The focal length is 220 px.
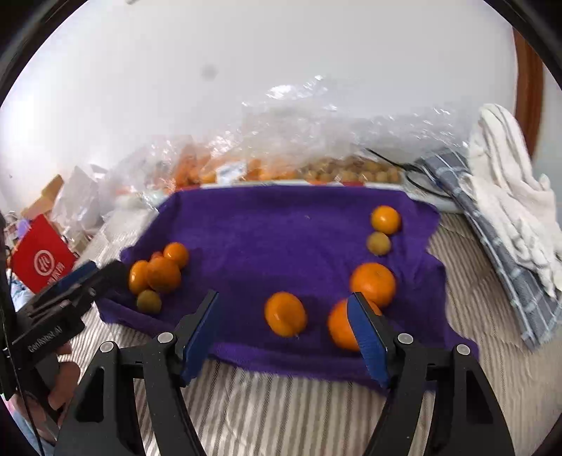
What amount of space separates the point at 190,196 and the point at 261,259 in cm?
15.7

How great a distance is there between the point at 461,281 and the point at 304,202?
8.34 inches

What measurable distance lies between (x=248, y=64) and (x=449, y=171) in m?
0.361

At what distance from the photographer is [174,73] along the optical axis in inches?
11.45

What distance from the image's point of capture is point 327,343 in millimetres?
156

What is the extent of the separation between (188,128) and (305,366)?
455mm

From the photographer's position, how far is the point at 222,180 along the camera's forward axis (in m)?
0.341

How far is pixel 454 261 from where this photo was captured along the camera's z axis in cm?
19.3

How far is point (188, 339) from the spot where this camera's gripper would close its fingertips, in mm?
70

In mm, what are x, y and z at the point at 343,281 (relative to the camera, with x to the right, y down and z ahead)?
(55, 41, 195)

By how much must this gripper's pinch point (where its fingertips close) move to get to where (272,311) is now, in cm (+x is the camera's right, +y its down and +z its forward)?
(-1.1, 1.9, 2.9)

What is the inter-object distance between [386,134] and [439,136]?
0.077 m

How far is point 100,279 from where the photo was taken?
4.27 inches

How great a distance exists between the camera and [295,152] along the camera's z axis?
12.35 inches

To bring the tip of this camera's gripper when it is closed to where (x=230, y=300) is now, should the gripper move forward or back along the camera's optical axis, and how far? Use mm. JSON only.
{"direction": "forward", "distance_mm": 68}

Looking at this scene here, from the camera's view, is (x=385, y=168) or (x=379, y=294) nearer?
(x=379, y=294)

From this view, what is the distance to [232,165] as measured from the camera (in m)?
0.345

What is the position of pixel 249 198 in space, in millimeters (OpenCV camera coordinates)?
(-47, -54, 282)

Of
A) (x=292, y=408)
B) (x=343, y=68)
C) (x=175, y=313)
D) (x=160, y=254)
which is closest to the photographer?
(x=292, y=408)

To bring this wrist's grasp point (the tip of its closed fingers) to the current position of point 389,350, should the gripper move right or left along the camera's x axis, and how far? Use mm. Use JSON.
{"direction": "right", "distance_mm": 38}

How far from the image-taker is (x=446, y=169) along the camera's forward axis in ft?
0.753

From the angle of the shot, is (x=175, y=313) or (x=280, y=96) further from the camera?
(x=280, y=96)

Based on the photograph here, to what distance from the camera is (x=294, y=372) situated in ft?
0.415

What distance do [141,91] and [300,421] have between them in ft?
1.952

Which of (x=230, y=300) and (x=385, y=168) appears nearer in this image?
(x=230, y=300)

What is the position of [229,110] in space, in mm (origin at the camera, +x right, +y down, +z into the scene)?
(-103, -239, 344)

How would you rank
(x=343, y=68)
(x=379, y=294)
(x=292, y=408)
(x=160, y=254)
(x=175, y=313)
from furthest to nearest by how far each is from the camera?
(x=343, y=68), (x=160, y=254), (x=175, y=313), (x=379, y=294), (x=292, y=408)
